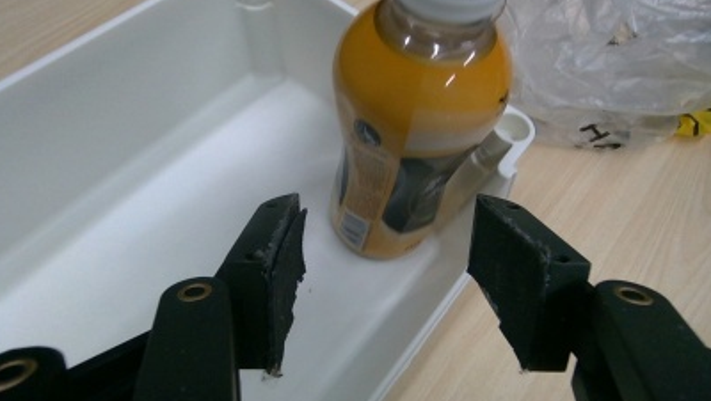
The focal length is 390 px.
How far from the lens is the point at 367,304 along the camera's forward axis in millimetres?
215

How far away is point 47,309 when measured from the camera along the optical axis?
0.668ft

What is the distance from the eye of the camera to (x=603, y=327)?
6.2 centimetres

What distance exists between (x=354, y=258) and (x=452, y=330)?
67 mm

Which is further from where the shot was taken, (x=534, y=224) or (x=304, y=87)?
(x=304, y=87)

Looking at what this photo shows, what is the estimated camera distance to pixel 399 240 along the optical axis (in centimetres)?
19.8

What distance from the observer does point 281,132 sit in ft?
0.855

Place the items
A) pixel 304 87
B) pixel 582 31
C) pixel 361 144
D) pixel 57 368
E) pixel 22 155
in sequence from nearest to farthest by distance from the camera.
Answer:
1. pixel 57 368
2. pixel 361 144
3. pixel 22 155
4. pixel 582 31
5. pixel 304 87

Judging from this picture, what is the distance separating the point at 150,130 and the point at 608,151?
0.308 m

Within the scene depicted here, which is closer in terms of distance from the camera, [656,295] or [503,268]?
[656,295]

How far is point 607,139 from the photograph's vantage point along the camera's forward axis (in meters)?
0.260

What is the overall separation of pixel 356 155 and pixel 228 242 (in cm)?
11.8

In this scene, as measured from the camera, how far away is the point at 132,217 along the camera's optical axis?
228 mm

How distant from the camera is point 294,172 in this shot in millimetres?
248

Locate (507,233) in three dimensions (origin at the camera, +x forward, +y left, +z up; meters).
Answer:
(0.085, -0.033, -0.007)

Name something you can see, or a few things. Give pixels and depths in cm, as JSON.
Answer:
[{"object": "bottle", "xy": [416, 121], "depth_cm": 11.1}]

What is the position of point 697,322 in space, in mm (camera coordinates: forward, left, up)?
(222, -197, -70)

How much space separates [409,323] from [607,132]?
0.616 feet
